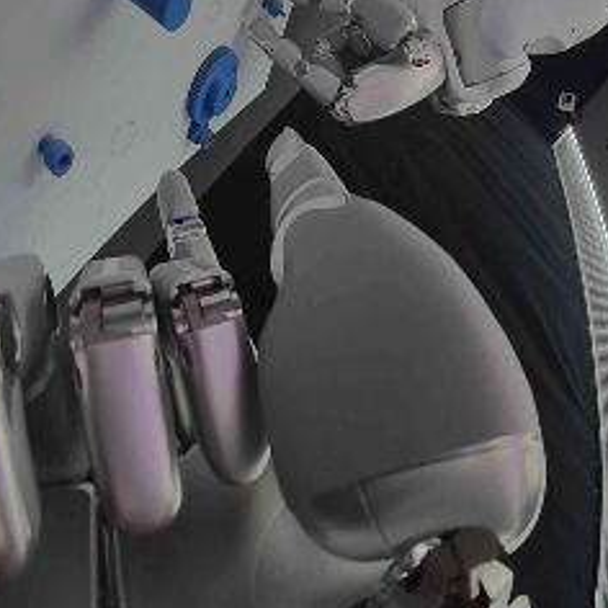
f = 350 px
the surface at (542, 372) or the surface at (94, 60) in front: The surface at (94, 60).
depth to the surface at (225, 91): 0.26 m.
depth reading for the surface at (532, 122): 2.39 m.
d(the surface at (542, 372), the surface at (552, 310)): 0.35 m.
